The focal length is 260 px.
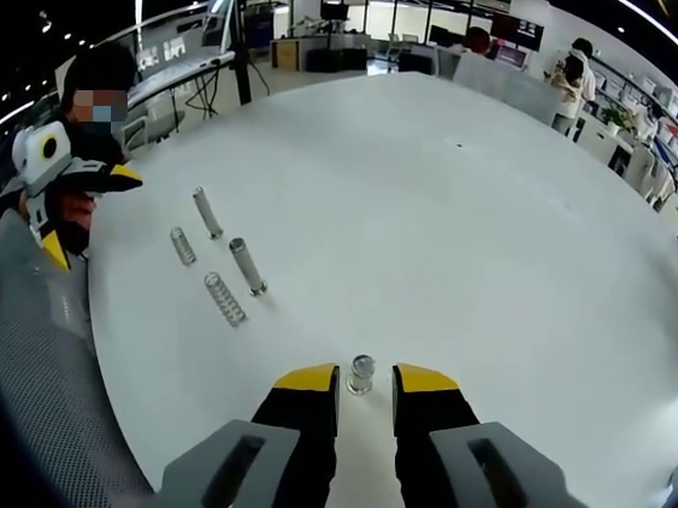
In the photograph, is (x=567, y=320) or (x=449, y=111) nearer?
(x=567, y=320)

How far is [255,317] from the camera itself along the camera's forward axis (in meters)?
0.20

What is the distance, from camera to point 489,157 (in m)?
0.37

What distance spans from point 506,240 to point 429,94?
596 millimetres

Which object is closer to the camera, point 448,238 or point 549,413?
point 549,413

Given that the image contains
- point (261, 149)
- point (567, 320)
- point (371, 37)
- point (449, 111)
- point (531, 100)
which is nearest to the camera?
point (567, 320)

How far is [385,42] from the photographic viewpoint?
4016 mm

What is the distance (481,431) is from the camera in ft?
0.16

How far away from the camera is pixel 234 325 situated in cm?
18.8

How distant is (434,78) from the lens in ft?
2.69

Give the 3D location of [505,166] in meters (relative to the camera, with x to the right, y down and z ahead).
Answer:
(0.284, -0.153, 0.355)

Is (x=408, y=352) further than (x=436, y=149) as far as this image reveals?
No

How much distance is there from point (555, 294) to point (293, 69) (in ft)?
18.10

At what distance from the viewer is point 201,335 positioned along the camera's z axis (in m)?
0.18

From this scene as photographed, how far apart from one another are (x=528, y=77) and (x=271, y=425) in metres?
1.18

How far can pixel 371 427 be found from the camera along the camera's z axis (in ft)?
0.46

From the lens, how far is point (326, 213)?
27.0 centimetres

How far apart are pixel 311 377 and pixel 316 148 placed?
1.133ft

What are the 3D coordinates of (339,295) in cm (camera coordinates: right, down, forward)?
(0.0, 3.4, 20.7)

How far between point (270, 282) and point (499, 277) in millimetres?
215

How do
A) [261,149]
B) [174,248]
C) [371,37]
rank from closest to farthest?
[174,248] → [261,149] → [371,37]

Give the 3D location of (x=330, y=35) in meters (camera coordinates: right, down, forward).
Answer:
(-0.269, -4.283, 3.652)

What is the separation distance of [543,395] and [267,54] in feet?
19.46
